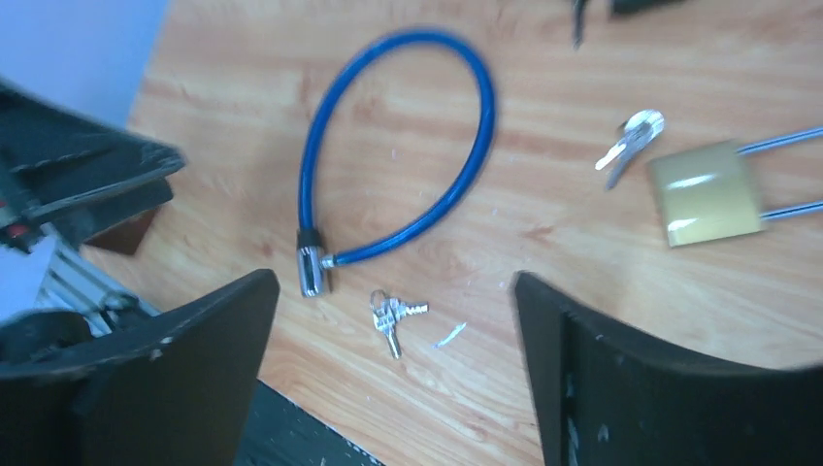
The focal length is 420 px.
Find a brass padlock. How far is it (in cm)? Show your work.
Position in the image: (704, 194)
Edge pixels: (735, 145), (750, 233)
Size in pixels = √((750 − 735)² + (233 − 145)²) = 89 px
True size ≈ 5.2 cm
Depth = focal length × true size ÷ size in pixels = 420 × 5.2 ÷ 89 = 24.5 cm
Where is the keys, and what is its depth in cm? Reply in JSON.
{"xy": [391, 316], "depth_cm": 33.3}
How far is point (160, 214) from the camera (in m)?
0.511
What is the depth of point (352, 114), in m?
0.394
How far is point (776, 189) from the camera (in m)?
0.236
